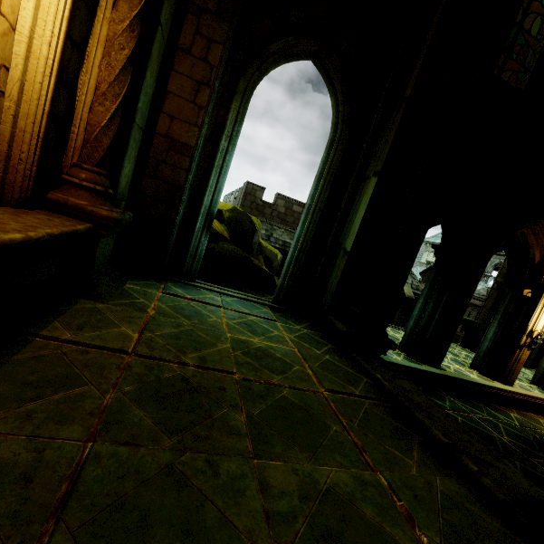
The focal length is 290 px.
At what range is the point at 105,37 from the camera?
12.1 feet

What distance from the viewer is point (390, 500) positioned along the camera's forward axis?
2159 millimetres

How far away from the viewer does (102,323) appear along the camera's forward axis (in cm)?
317

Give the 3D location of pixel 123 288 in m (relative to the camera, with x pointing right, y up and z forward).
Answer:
(-2.36, -0.26, 4.55)

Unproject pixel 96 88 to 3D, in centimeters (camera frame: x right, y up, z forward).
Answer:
(-231, 241, 381)

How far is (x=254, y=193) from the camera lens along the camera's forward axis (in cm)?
1917

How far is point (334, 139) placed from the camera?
612cm

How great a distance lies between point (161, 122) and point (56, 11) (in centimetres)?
221

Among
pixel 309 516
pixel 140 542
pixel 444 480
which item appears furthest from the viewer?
pixel 444 480

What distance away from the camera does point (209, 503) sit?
162cm

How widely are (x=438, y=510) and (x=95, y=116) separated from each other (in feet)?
18.2

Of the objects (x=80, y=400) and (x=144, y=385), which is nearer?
(x=80, y=400)

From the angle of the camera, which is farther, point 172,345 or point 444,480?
point 172,345

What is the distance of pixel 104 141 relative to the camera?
3973 millimetres

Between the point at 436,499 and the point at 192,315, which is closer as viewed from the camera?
the point at 436,499

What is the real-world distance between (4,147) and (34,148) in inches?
10.4

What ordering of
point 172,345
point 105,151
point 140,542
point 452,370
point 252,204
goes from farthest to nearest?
1. point 252,204
2. point 452,370
3. point 105,151
4. point 172,345
5. point 140,542

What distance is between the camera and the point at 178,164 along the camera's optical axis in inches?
208

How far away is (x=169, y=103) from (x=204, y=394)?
4840mm

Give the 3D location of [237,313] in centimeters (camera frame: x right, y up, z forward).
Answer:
(-64, -76, 525)

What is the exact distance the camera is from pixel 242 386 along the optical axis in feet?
9.88

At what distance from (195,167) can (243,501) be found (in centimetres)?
519

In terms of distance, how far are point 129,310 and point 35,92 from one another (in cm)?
252
